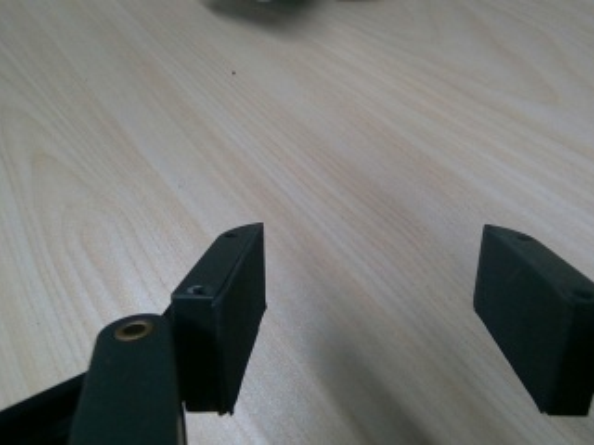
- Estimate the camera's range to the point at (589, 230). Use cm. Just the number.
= 12.1
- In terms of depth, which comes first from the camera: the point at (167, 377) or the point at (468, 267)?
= point at (167, 377)
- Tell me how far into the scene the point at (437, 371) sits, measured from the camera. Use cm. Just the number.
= 11.4
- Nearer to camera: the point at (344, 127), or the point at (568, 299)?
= point at (568, 299)
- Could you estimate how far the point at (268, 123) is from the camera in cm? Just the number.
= 17.0
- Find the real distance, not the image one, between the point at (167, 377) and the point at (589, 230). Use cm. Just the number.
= 13.0
